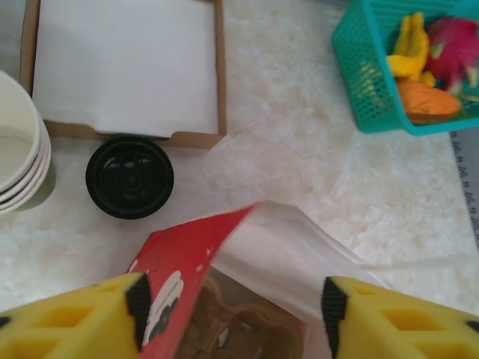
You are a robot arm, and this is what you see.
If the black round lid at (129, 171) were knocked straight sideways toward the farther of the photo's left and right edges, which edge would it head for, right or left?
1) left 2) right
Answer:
2
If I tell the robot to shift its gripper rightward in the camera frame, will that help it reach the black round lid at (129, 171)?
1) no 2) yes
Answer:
1
